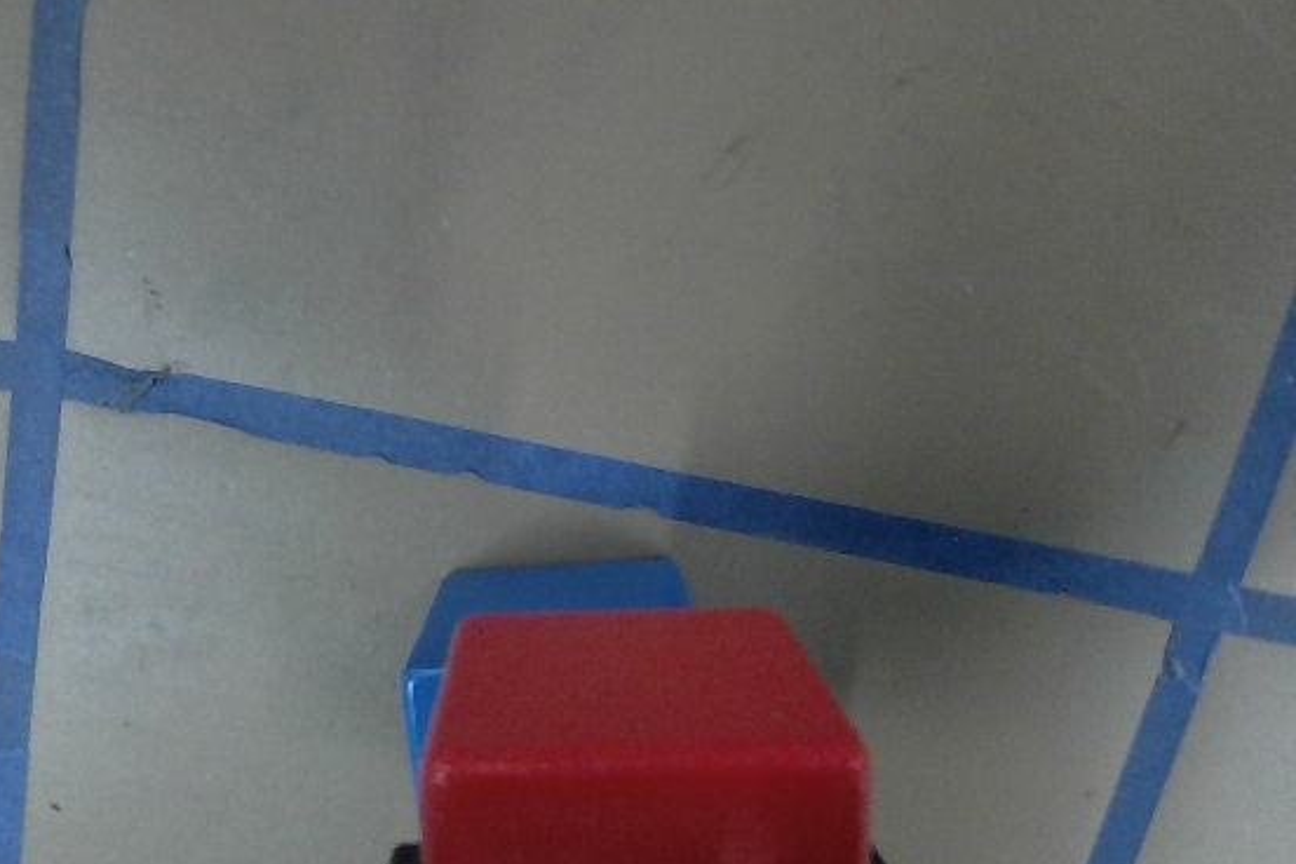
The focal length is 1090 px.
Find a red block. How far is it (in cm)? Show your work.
Pixel: (646, 846)
Endpoints: (423, 840), (867, 840)
Size in the image = 867 - 423 = 444 px
True size ≈ 5.0 cm
Depth = focal length × true size / size in the image = 1090 × 5.0 / 444 = 12.3 cm
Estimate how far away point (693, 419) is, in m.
0.213
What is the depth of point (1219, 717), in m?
0.226
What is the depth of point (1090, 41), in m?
0.194
